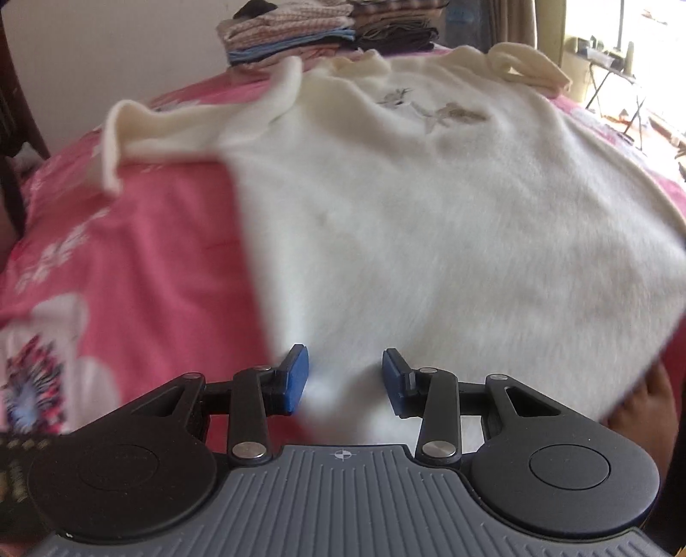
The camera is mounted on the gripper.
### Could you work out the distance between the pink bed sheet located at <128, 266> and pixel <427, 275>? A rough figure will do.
22 centimetres

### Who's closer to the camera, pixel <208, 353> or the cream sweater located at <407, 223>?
pixel <208, 353>

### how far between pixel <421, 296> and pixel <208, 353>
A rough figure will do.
12 centimetres

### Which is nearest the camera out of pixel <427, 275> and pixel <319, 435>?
pixel <319, 435>

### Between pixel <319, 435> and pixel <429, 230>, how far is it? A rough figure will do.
15 centimetres

